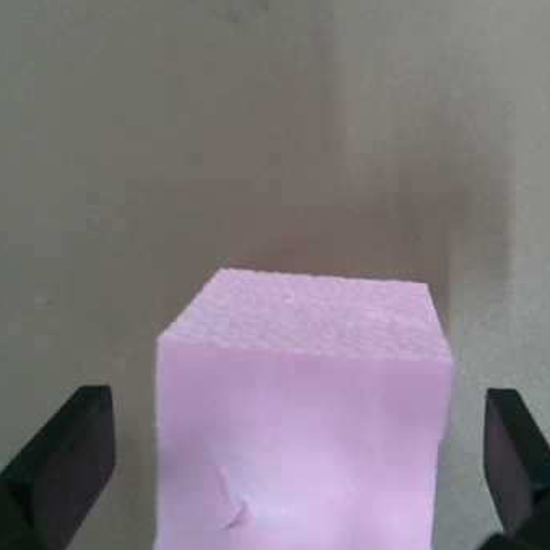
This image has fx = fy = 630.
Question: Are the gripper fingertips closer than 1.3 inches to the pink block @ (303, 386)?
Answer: No.

